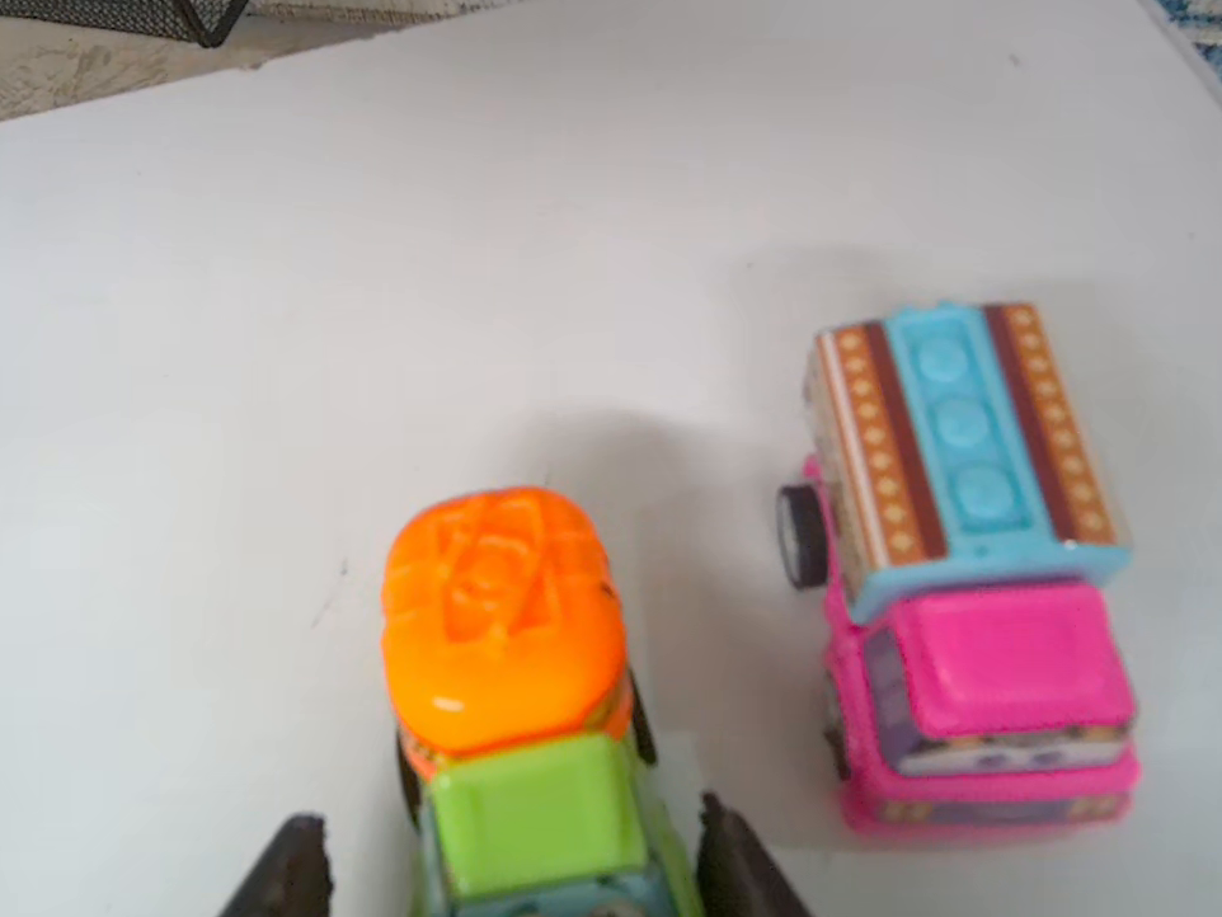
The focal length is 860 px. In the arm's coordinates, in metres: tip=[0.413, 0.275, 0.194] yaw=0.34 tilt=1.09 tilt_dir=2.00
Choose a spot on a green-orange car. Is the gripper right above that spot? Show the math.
Green-orange car: pixel (546, 822)
Going straight down, the gripper lands at: (502, 874)
Gap right in the picture: about 0.008 m
Gap up in the picture: about 0.001 m
Picture right, in the arm's axes = (cos(yaw), sin(yaw)) = (cos(0.34), sin(0.34)) = (0.943, 0.333)
Picture up, in the arm's axes = (-sin(yaw), cos(yaw)) = (-0.333, 0.943)
Move = gap right * picture right + gap up * picture up = 0.008 * (0.943, 0.333) + 0.001 * (-0.333, 0.943) = (0.007, 0.004) m
New position = tip + move = (0.413, 0.275) + (0.007, 0.004) = (0.420, 0.279) m
Length of the move = sqrt(0.007^2 + 0.004^2) = 0.008 m
Lined up (within 0.02 m)? 0.008 < 0.02, so yes
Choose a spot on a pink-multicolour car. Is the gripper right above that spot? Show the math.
Pink-multicolour car: pixel (968, 583)
Going straight down, the gripper lands at: (502, 874)
Gap right in the picture: about 0.051 m
Gap up in the picture: about 0.020 m
Picture right, in the arm's axes = (cos(yaw), sin(yaw)) = (cos(0.34), sin(0.34)) = (0.943, 0.333)
Picture up, in the arm's axes = (-sin(yaw), cos(yaw)) = (-0.333, 0.943)
Move = gap right * picture right + gap up * picture up = 0.051 * (0.943, 0.333) + 0.020 * (-0.333, 0.943) = (0.041, 0.036) m
New position = tip + move = (0.413, 0.275) + (0.041, 0.036) = (0.454, 0.311) m
Length of the move = sqrt(0.041^2 + 0.036^2) = 0.055 m
Lined up (within 0.02 m)? 0.055 >= 0.02, so no
